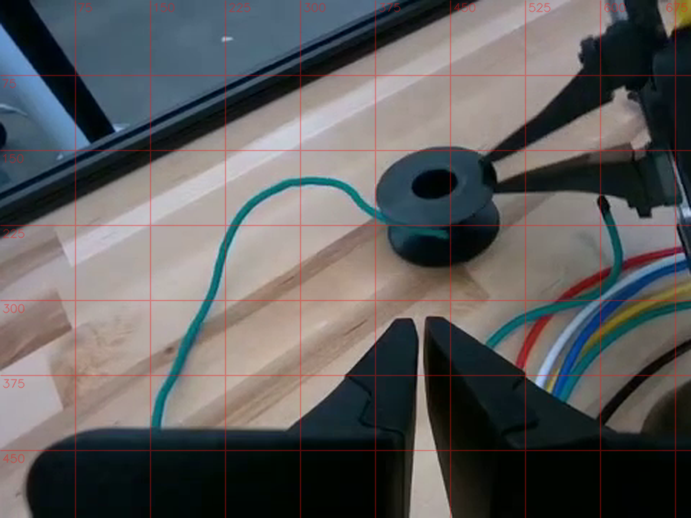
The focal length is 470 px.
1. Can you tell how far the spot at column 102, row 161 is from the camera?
approximately 33.1 centimetres
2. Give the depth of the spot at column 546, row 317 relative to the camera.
approximately 25.2 centimetres
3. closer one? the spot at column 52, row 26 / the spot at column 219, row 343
the spot at column 219, row 343
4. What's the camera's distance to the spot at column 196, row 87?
approximately 168.3 centimetres
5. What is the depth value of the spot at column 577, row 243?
approximately 27.5 centimetres
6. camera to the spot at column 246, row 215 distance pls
approximately 31.1 centimetres
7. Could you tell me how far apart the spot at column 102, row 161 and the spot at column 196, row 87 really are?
approximately 150.1 centimetres
